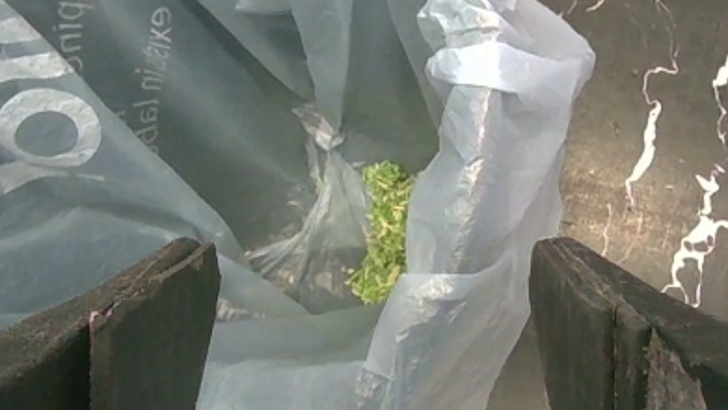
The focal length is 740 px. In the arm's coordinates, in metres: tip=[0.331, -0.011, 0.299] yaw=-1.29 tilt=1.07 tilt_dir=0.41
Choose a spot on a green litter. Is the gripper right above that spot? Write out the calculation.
Green litter: pixel (390, 187)
Where the gripper would land: (478, 271)
Gap right in the picture ≈ -0.045 m
Gap up in the picture ≈ 0.046 m
Picture right, in the arm's axes = (cos(yaw), sin(yaw)) = (cos(-1.29), sin(-1.29)) = (0.277, -0.961)
Picture up, in the arm's axes = (-sin(yaw), cos(yaw)) = (0.961, 0.277)
Move = gap right × picture right + gap up × picture up = -0.045 × (0.277, -0.961) + 0.046 × (0.961, 0.277) = (0.032, 0.056) m
New position = tip + move = (0.331, -0.011) + (0.032, 0.056) = (0.363, 0.045) m
Distance to move = √(0.032² + 0.056²) = 0.064 m
Lined up (within 0.02 m)? 0.064 ≥ 0.02, so no
